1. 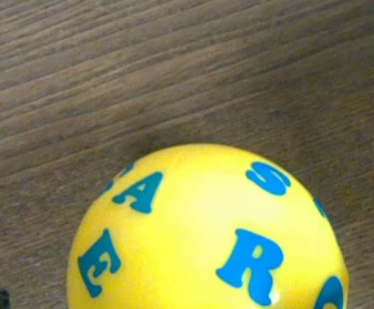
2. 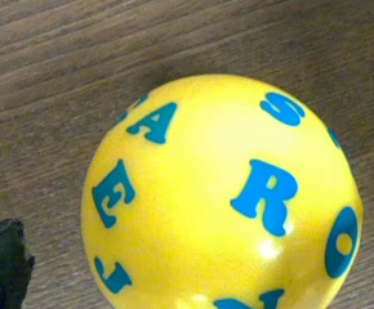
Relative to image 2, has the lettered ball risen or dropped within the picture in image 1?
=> Dropped
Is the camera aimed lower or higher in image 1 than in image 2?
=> Higher
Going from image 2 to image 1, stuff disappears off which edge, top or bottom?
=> Bottom
